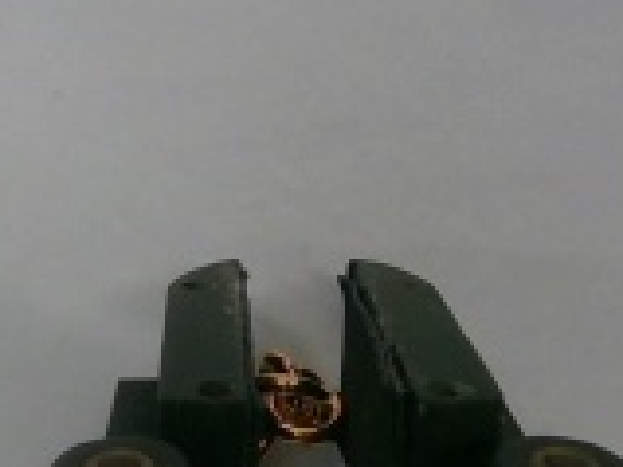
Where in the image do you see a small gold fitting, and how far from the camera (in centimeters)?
(295, 402), 9.2 centimeters

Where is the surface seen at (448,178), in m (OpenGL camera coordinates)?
(0.018, 0.007, -0.116)

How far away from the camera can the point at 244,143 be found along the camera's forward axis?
0.116 m

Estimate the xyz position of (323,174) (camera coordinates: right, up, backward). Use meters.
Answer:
(0.001, 0.008, -0.116)

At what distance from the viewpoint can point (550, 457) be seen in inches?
2.85

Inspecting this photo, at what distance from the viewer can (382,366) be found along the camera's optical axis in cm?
8.0

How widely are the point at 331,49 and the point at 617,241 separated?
0.150ft

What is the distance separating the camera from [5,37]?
0.386 ft

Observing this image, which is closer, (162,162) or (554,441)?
(554,441)

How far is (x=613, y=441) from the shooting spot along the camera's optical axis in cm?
11.1

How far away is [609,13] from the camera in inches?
4.74

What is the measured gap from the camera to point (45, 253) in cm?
11.2

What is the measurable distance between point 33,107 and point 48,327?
30mm

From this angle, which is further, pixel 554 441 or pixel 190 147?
pixel 190 147

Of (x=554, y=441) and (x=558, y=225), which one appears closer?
(x=554, y=441)

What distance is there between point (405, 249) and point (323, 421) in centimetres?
3.1

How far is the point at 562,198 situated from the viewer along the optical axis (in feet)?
0.381
